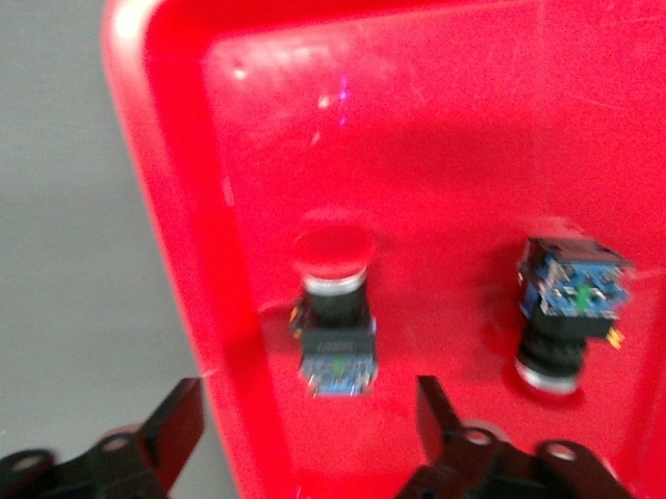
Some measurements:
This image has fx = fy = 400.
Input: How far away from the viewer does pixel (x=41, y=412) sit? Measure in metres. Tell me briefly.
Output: The range from the camera to pixel (x=41, y=412) is 0.25 m.
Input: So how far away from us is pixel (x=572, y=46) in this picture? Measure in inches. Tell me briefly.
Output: Pixel (x=572, y=46) is at a depth of 6 in.
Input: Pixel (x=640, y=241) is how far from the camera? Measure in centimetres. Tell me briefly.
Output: From the lens, pixel (x=640, y=241) is about 19 cm away.
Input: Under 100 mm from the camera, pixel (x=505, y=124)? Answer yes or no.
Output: no
